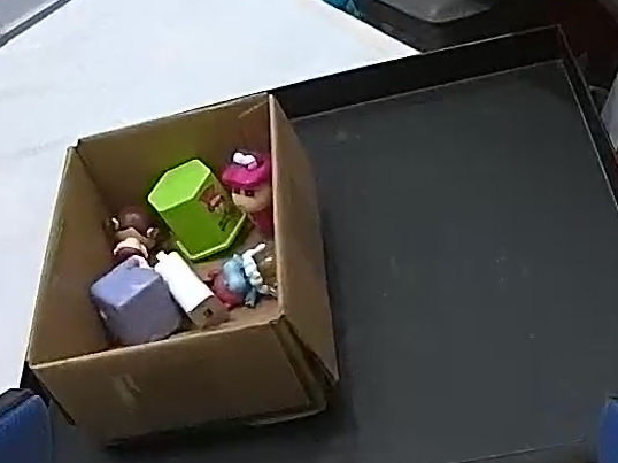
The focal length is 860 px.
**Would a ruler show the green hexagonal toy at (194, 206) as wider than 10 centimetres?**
No

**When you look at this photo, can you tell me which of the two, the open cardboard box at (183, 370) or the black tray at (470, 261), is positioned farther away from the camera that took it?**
The black tray

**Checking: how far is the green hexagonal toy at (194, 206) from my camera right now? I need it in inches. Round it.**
Roughly 23 inches

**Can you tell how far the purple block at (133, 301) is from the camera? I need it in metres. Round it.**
Roughly 0.55 metres

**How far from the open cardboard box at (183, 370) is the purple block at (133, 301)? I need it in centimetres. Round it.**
Roughly 9 centimetres

